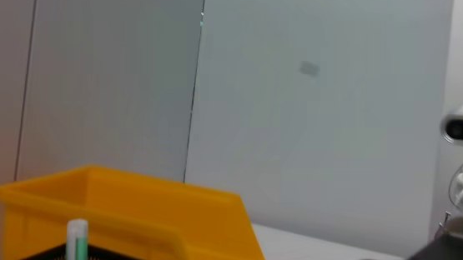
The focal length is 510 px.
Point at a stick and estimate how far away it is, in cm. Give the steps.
Position in the image: (78, 240)
Opposite edges: (67, 240), (88, 240)
Apparent size = 88 - 67 = 21 px
True size ~ 1.4 cm
Distance from the camera = focal length * true size / apparent size = 510 * 1.4 / 21 = 34.0 cm
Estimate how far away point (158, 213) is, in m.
0.537
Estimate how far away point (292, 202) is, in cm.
84.0
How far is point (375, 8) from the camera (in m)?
0.809
